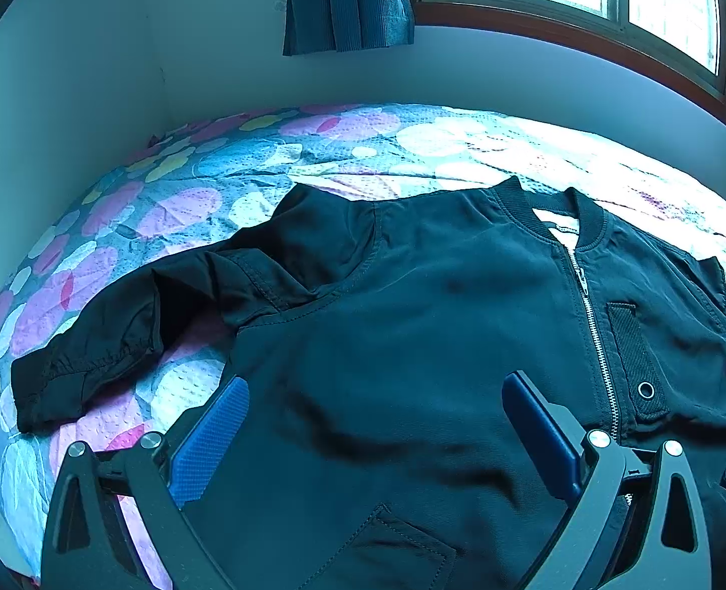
Verify: the black jacket near 426,315 has smaller depth from the camera than the point at 452,528. Format: JSON Answer: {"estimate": false}
between the bedspread near 176,205 and the point at 174,386 which is further from camera
Format: JSON Answer: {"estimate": "bedspread near 176,205"}
Which of the point at 257,188 and the point at 187,387 is at the greater distance from the camera? Format: JSON Answer: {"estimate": "point at 257,188"}
How far away does the point at 528,207 sit from the point where this was shot (inches)? Format: JSON Answer: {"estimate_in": 12.0}
